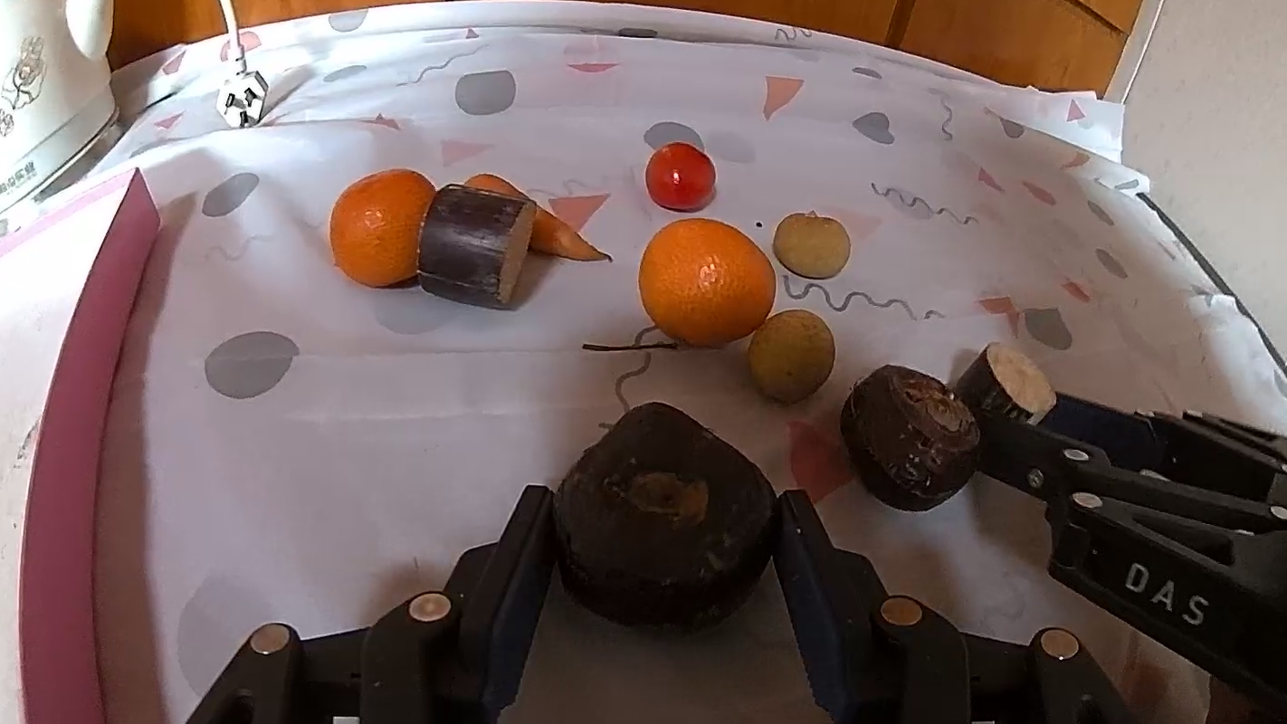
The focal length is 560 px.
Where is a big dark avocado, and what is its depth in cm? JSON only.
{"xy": [664, 515], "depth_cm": 9.8}
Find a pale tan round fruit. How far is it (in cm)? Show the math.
Location: (790, 351)
Edges: (749, 370), (833, 342)
Apparent span = sqrt((833 - 749)**2 + (370 - 342)**2) = 89 px
Real span ~ 2.6 cm
Distance = focal length * real span / apparent span = 560 * 2.6 / 89 = 16.4 cm
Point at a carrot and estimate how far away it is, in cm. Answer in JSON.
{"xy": [554, 237], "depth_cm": 18.5}
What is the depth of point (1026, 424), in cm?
12.9
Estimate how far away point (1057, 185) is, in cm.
35.2
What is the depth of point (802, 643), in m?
0.085
